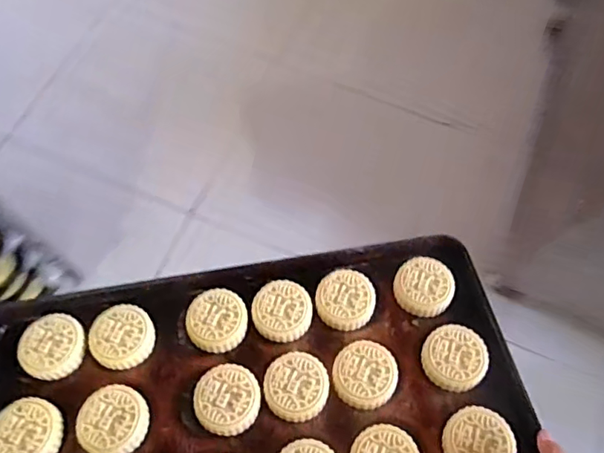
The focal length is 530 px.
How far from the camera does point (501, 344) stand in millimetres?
601

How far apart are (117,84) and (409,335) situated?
1.433m

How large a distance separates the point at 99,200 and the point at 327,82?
839 mm

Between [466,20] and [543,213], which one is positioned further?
[466,20]

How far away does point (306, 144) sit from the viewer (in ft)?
5.834

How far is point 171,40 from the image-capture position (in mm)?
1779

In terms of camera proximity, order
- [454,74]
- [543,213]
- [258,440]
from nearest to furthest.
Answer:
[258,440] → [543,213] → [454,74]

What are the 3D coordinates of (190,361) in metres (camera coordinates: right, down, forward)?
(-0.133, 0.161, 0.628)

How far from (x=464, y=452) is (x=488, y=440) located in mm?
28

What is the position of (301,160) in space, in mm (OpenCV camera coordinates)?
(-2, -218, 1723)

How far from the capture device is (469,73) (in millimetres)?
1756

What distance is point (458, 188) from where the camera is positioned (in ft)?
5.709

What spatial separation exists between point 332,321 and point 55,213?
1.186 metres

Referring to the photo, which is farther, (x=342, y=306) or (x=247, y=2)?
(x=247, y=2)

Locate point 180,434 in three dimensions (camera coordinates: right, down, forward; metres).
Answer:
(-0.133, 0.229, 0.580)

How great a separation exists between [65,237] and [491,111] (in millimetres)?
1387

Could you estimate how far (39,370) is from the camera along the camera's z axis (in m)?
0.600

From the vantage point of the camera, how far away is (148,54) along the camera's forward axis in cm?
176.5

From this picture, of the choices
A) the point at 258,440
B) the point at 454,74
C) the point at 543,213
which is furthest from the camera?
the point at 454,74

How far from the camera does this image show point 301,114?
5.870 feet

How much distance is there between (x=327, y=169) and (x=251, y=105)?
32.3 cm

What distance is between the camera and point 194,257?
1.455 metres

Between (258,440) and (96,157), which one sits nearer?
(258,440)
